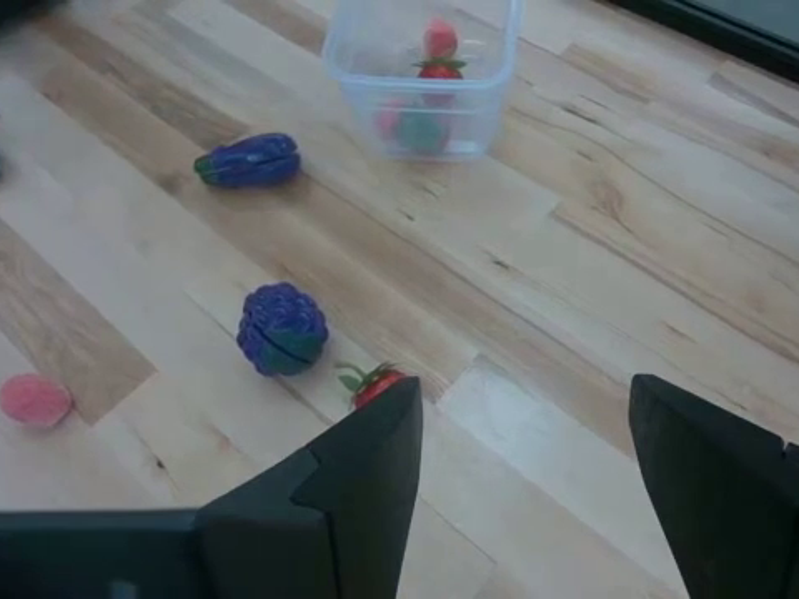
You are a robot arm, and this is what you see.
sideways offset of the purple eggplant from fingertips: left by 16.9 cm
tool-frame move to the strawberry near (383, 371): left by 6.3 cm, down by 8.7 cm and forward by 17.4 cm
